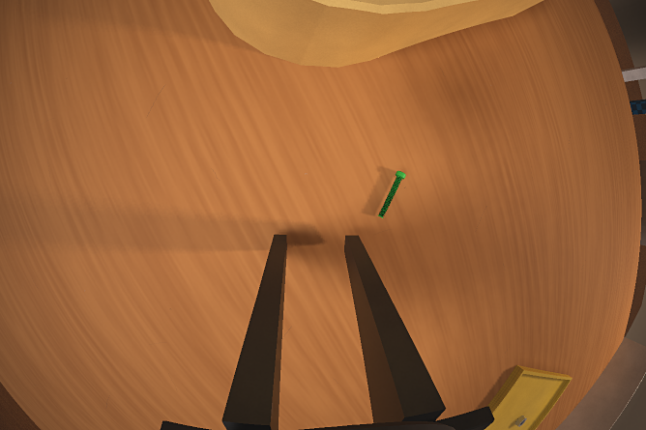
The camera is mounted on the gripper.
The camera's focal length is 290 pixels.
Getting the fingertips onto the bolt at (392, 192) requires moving 4.6 cm to the right, 2.3 cm up and 1.6 cm forward.
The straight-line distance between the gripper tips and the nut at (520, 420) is 42.5 cm.
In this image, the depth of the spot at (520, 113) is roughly 18.4 cm.
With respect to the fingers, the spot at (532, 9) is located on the right.
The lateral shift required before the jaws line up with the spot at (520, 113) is 17.6 cm to the right.
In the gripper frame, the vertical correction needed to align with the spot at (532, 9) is 19.4 cm up.
